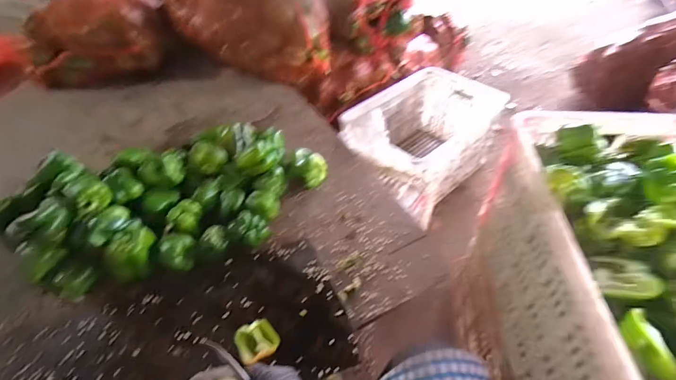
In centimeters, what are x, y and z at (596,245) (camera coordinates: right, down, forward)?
(35.9, 7.7, 48.5)

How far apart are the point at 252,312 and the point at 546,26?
7.717 ft

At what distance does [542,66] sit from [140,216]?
2032 millimetres

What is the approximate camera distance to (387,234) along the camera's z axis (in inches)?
29.04

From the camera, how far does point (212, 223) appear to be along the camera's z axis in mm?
710

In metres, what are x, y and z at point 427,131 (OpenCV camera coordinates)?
(0.379, -0.247, 1.477)

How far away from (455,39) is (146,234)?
169.4 cm

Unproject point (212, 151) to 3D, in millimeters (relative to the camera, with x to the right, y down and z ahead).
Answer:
(-285, -88, 791)

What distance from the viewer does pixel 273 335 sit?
21.99 inches

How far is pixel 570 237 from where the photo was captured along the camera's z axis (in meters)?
0.462

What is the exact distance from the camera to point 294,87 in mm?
1224

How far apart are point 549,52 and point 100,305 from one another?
7.805ft

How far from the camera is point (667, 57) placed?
1344 millimetres

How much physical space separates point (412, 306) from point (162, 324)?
1.971ft

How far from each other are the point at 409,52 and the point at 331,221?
3.452 ft

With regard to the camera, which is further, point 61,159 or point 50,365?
point 61,159

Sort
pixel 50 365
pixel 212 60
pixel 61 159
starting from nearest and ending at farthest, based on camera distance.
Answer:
pixel 50 365
pixel 61 159
pixel 212 60

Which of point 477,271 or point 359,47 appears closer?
point 477,271

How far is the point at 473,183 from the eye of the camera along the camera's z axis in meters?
1.322

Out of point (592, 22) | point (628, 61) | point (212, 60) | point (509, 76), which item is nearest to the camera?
point (212, 60)

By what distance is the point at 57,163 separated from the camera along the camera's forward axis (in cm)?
70.4

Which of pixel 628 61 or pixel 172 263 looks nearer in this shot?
pixel 172 263

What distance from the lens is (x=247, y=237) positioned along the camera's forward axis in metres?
0.685
